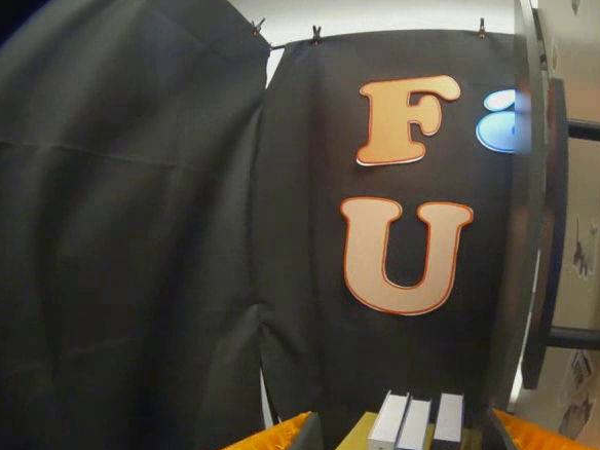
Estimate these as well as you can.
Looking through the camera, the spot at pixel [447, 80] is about 70 centimeters away.
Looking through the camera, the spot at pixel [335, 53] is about 88 centimeters away.
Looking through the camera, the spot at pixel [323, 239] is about 79 centimeters away.
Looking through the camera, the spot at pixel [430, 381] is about 62 centimeters away.
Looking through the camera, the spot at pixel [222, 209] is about 74 centimeters away.
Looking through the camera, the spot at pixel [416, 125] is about 72 centimeters away.
